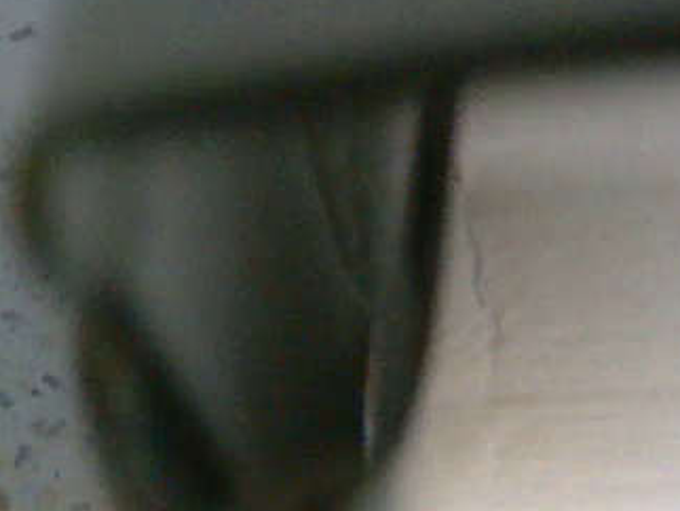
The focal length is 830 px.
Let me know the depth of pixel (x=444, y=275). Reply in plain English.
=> Somewhere near 12.1 cm.
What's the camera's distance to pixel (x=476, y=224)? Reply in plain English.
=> 12.1 cm from the camera.
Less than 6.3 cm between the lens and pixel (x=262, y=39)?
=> No.
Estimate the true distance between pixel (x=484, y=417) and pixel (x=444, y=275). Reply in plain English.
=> It comes to 2.3 cm.
